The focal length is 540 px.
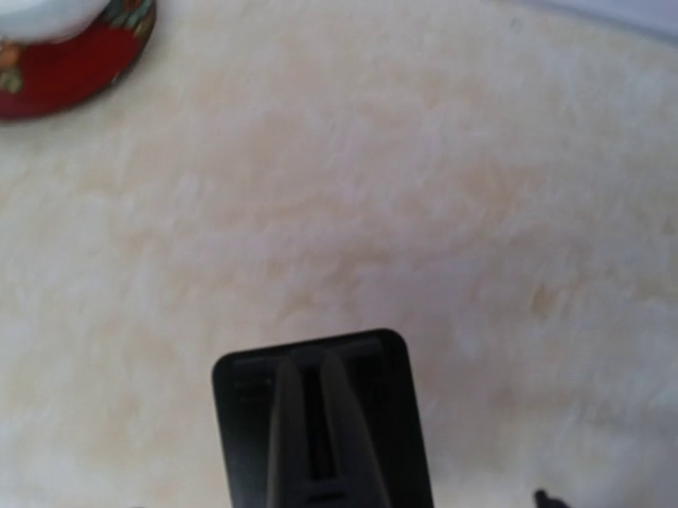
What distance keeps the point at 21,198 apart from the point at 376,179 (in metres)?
0.220

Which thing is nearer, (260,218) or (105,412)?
(105,412)

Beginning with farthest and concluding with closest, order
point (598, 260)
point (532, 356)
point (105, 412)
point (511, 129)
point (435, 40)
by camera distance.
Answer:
1. point (435, 40)
2. point (511, 129)
3. point (598, 260)
4. point (532, 356)
5. point (105, 412)

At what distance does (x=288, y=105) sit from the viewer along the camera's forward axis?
33.8cm

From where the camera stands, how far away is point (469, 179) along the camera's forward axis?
32.7cm

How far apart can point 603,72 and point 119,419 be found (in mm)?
398

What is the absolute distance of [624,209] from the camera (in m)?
0.328

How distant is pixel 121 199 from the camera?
0.309m

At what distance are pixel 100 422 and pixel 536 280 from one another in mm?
257

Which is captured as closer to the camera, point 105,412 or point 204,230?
point 105,412

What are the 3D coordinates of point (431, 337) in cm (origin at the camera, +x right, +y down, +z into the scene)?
(5.4, 4.5, 29.2)

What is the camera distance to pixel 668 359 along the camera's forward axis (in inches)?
11.61

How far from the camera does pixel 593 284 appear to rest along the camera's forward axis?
0.308 metres

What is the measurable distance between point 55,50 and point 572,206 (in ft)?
1.187

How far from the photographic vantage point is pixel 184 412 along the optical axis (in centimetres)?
27.0

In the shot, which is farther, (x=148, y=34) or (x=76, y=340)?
(x=148, y=34)

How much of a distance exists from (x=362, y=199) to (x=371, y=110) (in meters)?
0.064

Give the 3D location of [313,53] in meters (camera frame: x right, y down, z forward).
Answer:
(-0.014, -0.137, 0.354)

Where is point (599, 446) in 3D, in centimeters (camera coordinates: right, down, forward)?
(14.9, 10.7, 27.5)

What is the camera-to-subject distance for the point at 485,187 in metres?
0.326

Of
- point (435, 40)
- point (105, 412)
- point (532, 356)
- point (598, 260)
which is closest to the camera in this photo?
point (105, 412)

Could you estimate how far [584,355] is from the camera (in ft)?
0.961

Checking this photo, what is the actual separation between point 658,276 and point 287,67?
0.278 m
